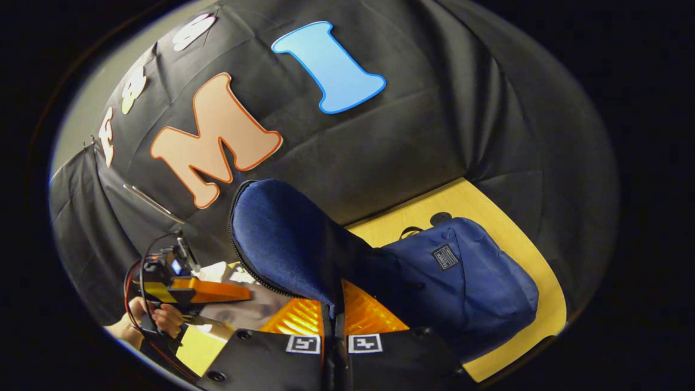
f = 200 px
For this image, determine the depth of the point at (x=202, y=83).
27.3 centimetres.
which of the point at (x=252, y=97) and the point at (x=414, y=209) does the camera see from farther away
The point at (x=414, y=209).
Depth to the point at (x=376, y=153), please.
40.4 centimetres.
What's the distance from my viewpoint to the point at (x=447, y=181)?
45.9 centimetres.
